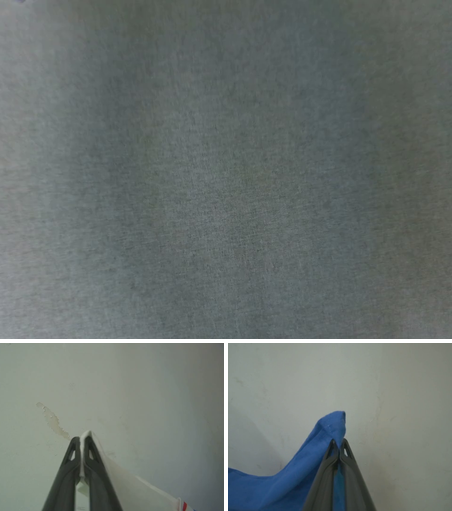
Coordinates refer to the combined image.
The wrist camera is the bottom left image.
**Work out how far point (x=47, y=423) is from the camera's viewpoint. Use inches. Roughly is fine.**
9 in.

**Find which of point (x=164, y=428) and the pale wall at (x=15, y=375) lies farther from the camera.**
Point (x=164, y=428).

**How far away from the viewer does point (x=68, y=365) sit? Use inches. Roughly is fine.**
10 in.

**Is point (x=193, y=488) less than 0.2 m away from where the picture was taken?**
No.

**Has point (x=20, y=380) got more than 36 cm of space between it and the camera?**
No.

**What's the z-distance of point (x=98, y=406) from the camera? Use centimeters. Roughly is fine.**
27 cm.

